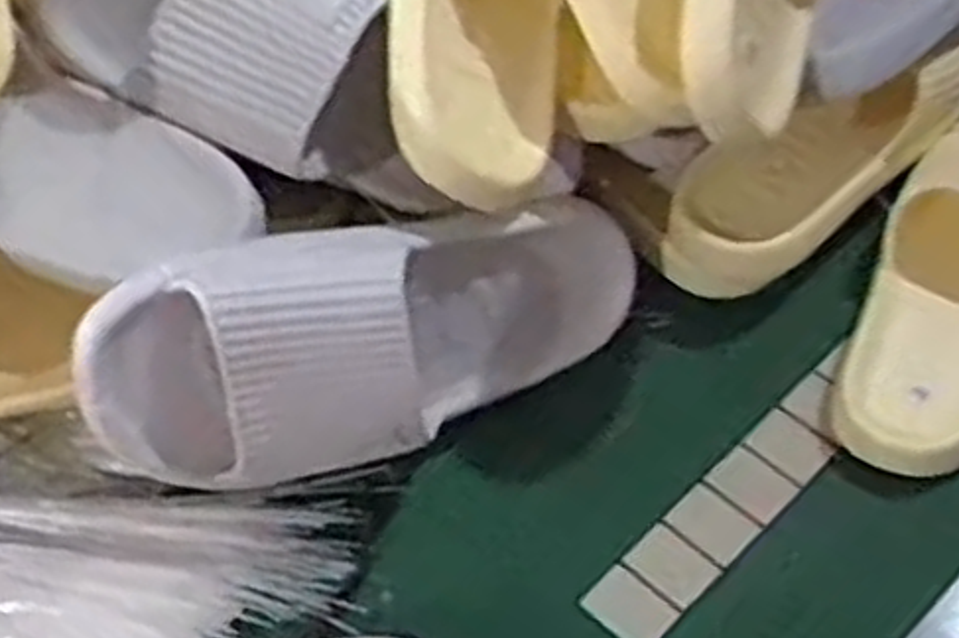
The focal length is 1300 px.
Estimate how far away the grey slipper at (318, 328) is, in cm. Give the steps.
Opposite edges: (79, 406), (636, 278)
True size across the view ≈ 26.5 cm
Apparent size = √((636 - 79)² + (406 - 278)²) = 572 px
Distance = focal length × true size / apparent size = 1300 × 26.5 / 572 = 60.2 cm
